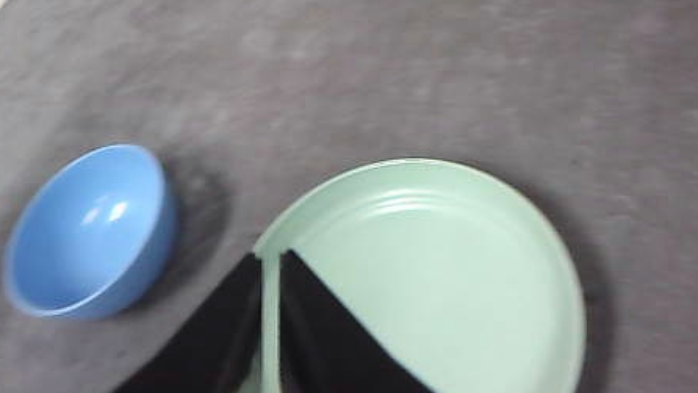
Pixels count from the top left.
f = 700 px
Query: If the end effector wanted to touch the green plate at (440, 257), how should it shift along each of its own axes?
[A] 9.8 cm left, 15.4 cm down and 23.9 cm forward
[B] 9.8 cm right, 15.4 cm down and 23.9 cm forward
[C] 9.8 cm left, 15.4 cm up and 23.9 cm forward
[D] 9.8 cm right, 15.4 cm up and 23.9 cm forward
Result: [B]
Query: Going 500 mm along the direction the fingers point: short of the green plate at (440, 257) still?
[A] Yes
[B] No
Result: [B]
